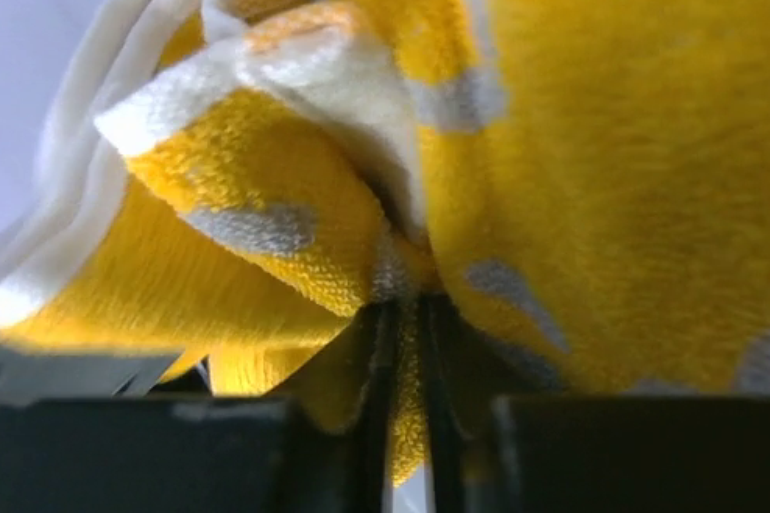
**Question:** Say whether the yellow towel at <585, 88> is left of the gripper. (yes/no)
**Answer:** No.

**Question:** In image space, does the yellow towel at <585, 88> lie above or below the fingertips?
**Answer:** Above.

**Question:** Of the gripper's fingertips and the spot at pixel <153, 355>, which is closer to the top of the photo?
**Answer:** The gripper's fingertips.

